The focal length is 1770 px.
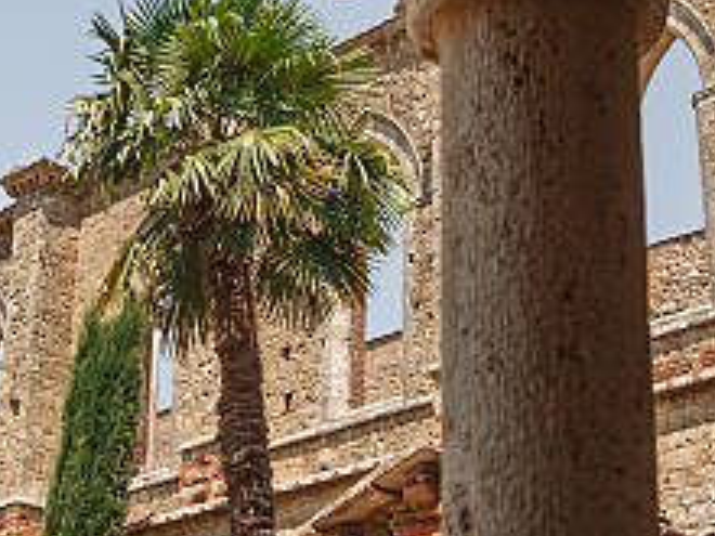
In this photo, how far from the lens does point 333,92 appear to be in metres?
13.5

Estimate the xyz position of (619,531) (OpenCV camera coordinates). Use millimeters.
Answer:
(389, 393, 2683)

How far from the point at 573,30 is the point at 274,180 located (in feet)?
31.4

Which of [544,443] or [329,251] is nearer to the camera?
[544,443]

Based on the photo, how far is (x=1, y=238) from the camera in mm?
25901

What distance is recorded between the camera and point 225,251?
12.6 m

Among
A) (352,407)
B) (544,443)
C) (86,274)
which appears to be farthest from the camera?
(86,274)

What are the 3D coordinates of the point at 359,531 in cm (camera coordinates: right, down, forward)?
(0, 133, 902)

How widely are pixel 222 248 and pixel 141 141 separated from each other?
4.15ft

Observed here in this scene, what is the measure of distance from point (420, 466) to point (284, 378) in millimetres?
12229

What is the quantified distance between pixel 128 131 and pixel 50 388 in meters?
11.0

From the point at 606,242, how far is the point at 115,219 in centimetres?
2176

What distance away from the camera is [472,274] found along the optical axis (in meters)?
2.83

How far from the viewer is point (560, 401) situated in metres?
2.72

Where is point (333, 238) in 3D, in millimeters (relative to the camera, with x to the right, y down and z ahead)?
(-186, -219, 13243)

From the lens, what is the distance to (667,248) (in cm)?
2101

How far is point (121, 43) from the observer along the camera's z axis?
13494 millimetres

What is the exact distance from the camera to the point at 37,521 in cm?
2293

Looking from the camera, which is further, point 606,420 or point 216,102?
point 216,102

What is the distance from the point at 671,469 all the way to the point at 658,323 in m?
2.21

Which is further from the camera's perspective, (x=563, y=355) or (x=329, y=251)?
(x=329, y=251)

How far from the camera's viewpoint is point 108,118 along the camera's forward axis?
13336mm

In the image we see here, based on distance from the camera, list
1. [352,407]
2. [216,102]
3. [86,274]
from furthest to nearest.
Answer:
[86,274]
[352,407]
[216,102]
